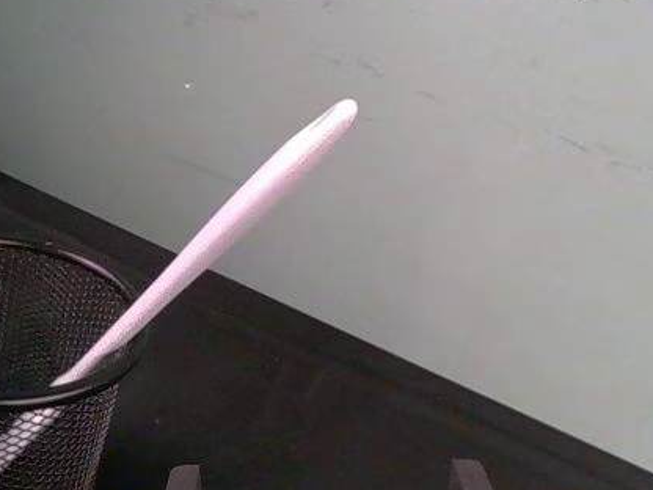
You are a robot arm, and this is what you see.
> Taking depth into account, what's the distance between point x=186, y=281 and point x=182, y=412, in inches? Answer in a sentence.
The straight-line distance between point x=186, y=281 and point x=182, y=412 is 6.1 inches.
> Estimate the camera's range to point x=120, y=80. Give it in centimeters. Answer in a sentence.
From where the picture was taken, point x=120, y=80 is about 75.1 centimeters away.
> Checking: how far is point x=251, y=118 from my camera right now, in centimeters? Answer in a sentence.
Seen from the camera, point x=251, y=118 lies at a depth of 72.8 centimeters.
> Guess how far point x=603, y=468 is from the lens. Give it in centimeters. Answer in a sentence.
Relative to the camera, point x=603, y=468 sits at a depth of 39.8 centimeters.
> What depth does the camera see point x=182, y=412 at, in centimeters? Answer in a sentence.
Looking through the camera, point x=182, y=412 is about 32.3 centimeters away.
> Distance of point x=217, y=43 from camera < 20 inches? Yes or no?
no
